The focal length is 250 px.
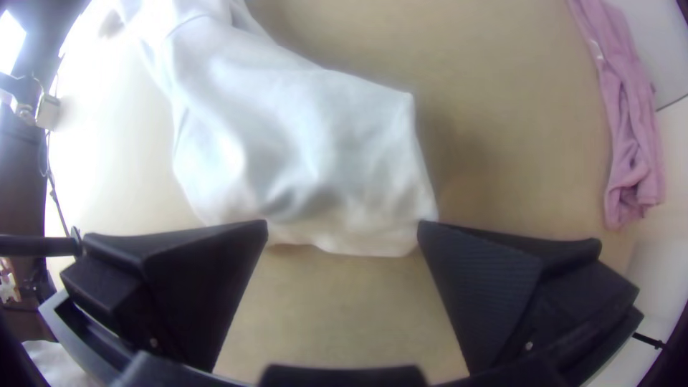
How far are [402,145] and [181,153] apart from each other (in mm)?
121

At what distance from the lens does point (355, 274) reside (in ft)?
0.473

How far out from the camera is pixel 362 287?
14.2cm

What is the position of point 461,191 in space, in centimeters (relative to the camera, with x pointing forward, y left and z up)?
(14.5, -7.5, -1.8)

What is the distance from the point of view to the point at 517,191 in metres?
0.141

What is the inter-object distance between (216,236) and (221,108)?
0.221 feet

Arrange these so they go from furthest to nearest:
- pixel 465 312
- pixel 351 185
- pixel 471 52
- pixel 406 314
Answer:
1. pixel 471 52
2. pixel 406 314
3. pixel 351 185
4. pixel 465 312

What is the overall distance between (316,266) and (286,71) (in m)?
0.116

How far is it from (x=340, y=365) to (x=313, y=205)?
0.441 feet

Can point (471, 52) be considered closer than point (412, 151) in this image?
No

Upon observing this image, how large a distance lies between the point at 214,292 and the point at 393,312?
119mm

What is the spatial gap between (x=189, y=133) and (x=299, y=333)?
0.150 meters

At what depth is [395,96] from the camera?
10.5cm

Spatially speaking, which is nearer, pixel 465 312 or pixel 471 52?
pixel 465 312

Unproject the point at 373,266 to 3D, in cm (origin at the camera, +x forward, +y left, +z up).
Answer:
(14.4, -1.8, -6.4)

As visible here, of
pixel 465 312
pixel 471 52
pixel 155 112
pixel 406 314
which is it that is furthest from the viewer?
pixel 155 112

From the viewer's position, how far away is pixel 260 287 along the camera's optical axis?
0.148 meters

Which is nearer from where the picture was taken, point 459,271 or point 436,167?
point 459,271

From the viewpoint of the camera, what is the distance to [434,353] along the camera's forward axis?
0.422ft

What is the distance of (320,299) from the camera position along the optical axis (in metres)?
0.144

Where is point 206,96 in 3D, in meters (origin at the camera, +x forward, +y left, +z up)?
(0.111, 0.072, 0.036)

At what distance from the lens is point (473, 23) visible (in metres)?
0.162

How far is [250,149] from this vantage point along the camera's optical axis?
96 mm
